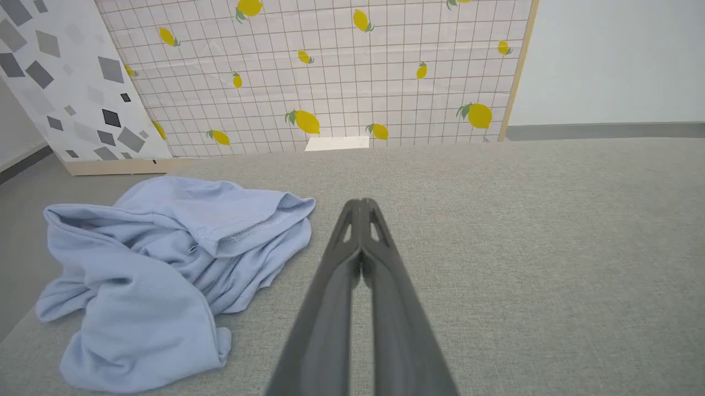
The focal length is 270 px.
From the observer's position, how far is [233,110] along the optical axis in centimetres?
90.4

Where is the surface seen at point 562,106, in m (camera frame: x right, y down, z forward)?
(0.810, -0.315, 1.004)

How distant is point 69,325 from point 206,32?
801 millimetres

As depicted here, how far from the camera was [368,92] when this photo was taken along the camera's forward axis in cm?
84.3

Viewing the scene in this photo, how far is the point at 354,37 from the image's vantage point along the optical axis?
0.754m

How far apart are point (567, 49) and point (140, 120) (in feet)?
4.946

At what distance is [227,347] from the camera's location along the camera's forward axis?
0.192m

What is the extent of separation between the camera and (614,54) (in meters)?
0.881

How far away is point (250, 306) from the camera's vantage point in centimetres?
22.4

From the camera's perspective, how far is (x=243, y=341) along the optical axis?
0.203m

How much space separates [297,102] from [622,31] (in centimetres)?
110.6

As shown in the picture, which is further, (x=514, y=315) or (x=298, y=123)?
(x=298, y=123)

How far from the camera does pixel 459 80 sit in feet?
2.642

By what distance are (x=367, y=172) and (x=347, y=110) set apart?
1.848ft

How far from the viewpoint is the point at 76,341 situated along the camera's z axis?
178 mm

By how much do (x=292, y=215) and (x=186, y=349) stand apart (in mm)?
139

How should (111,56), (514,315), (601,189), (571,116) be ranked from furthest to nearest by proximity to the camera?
(571,116) → (111,56) → (601,189) → (514,315)

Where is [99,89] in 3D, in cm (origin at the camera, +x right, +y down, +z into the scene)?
(-84.5, -33.3, 87.2)

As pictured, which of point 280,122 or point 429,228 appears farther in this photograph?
point 280,122

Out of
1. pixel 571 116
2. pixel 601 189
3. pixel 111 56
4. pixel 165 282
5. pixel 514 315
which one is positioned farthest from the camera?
pixel 571 116

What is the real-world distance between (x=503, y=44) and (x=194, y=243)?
0.887m

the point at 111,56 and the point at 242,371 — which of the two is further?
the point at 111,56

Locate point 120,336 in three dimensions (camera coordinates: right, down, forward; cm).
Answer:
(-15.2, 9.8, 17.0)
